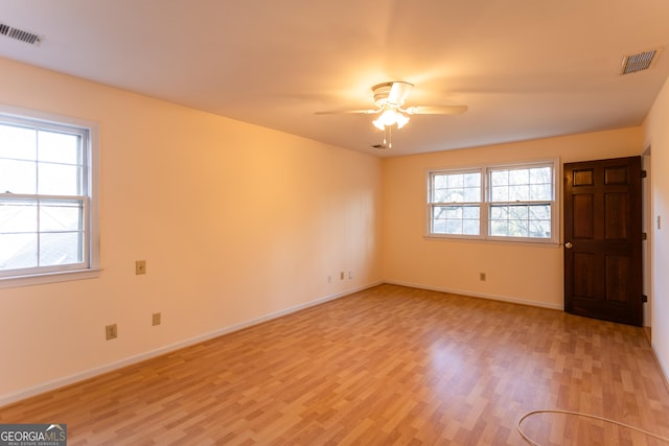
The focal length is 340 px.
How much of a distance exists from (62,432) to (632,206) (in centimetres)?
578

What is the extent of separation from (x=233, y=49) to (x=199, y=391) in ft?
8.11

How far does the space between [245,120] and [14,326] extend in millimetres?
2738

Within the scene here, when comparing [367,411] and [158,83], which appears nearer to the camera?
[367,411]

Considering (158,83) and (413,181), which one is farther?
(413,181)

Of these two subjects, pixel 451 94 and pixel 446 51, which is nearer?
pixel 446 51

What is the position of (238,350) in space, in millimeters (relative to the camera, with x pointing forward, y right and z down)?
(3324, -943, 1257)

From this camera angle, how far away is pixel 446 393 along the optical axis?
2.55m

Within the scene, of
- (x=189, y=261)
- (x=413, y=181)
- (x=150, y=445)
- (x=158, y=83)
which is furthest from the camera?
(x=413, y=181)

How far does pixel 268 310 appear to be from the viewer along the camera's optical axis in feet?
14.0

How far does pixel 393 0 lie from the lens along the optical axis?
1718 millimetres

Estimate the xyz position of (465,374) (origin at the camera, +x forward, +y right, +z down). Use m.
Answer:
(2.85, 1.11, 1.28)

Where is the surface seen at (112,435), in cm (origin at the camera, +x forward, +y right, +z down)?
(204, -135, 129)

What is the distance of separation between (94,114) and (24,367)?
1.99 meters

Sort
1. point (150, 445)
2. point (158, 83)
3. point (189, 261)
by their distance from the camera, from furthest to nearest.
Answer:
point (189, 261) → point (158, 83) → point (150, 445)

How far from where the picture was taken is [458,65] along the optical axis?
2.45 meters

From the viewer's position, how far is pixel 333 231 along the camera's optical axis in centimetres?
532

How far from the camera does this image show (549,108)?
11.2ft

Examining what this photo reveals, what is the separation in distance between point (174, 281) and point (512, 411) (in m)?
3.08

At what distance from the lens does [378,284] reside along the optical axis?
633cm

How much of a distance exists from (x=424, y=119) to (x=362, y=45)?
1.89 metres

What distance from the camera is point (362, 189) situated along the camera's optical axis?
19.5 feet

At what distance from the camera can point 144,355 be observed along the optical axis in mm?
3102
